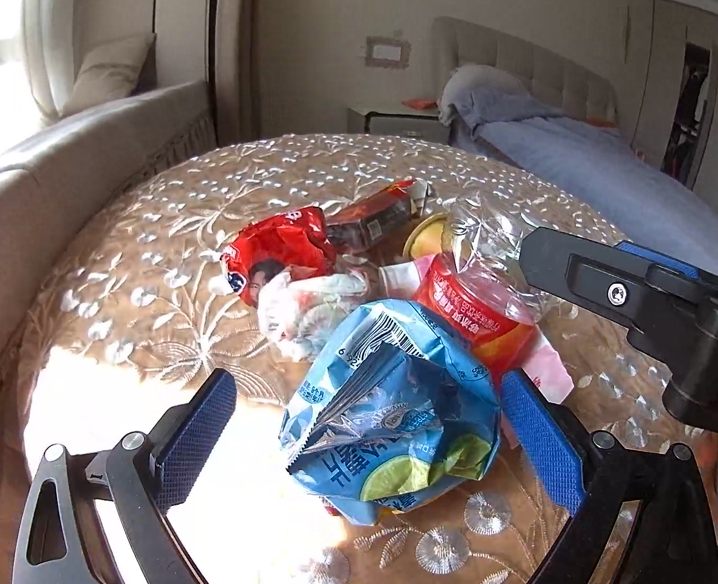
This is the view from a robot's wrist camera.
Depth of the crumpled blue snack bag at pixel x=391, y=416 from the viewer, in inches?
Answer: Approx. 3.4in.
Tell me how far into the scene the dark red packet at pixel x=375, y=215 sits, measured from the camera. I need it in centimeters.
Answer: Approx. 25.0cm.
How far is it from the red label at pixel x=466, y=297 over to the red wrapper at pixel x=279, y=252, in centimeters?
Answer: Approx. 11.4cm.
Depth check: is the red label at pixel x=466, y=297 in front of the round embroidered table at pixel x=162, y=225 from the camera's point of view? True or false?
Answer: True.
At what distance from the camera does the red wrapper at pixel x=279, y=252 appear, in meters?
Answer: Approx. 0.197m.
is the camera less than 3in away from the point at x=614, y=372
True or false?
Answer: False.
